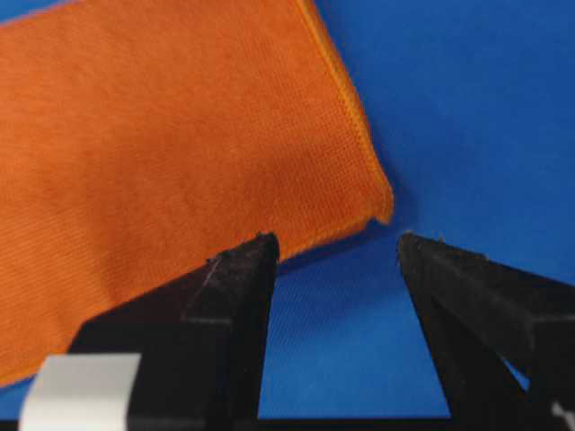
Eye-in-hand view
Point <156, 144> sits 24.7 centimeters from the camera.
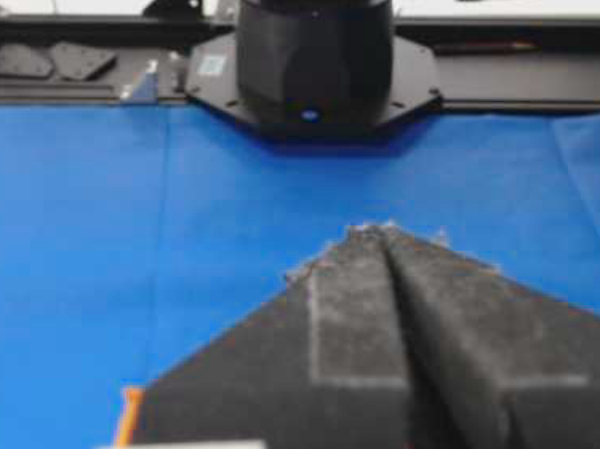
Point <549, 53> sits 85.4 centimeters from the camera.
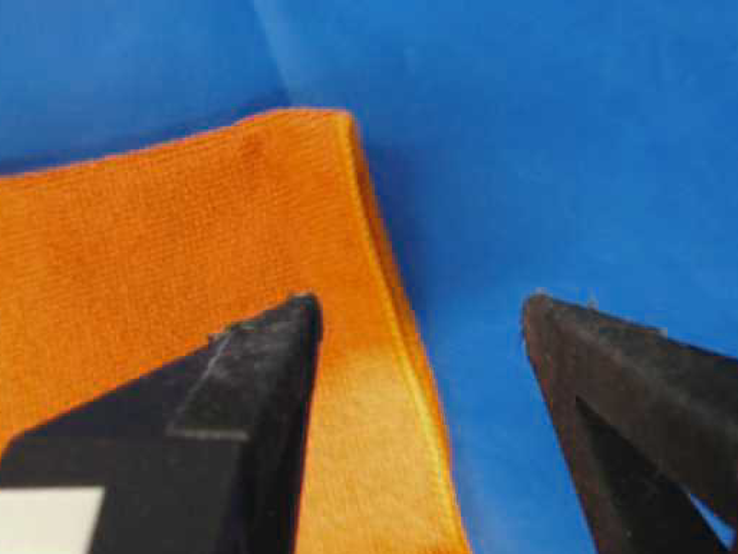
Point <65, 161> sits 26.7 centimeters from the camera.
